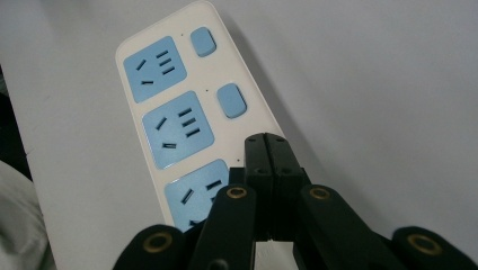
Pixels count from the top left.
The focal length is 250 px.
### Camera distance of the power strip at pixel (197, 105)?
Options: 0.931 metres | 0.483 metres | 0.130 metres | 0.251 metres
0.130 metres

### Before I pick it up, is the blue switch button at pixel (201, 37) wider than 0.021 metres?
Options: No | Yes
No

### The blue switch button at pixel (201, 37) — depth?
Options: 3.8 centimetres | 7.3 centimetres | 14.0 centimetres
14.0 centimetres

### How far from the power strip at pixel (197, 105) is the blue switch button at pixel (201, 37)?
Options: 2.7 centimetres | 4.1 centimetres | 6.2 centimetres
4.1 centimetres

